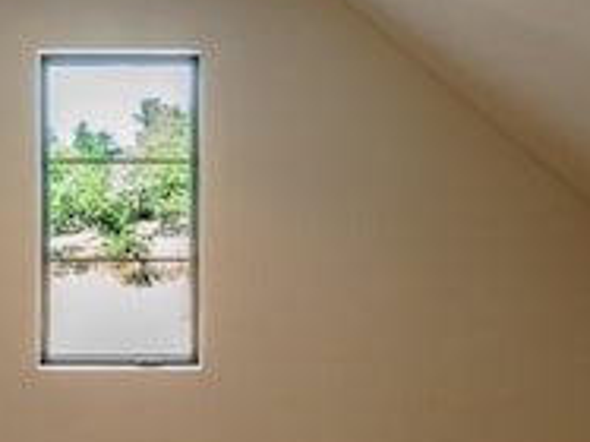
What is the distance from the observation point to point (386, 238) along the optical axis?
453 cm

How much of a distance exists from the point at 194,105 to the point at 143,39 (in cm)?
33

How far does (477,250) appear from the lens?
4584mm

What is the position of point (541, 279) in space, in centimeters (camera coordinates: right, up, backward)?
(96, -24, -461)

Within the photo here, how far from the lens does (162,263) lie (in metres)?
4.52

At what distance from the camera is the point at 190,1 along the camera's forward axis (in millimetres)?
4446

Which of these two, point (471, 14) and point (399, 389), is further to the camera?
point (399, 389)

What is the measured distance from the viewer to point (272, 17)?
450cm

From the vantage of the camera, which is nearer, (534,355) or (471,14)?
(471,14)

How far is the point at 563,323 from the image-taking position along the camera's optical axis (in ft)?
15.2

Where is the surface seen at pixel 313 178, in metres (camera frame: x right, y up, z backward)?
(0.06, 0.16, -4.49)

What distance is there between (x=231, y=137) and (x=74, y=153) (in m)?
0.64

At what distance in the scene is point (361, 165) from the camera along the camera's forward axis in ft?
14.8

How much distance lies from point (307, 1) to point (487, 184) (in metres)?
1.01

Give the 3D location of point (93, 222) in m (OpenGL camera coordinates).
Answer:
(-0.83, 0.00, -4.48)

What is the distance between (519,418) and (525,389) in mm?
117

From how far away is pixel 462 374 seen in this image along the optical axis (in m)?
4.55

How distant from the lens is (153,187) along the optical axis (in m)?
4.53

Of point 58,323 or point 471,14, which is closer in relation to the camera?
point 471,14

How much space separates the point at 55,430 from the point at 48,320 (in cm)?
46

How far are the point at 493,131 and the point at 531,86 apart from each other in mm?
763
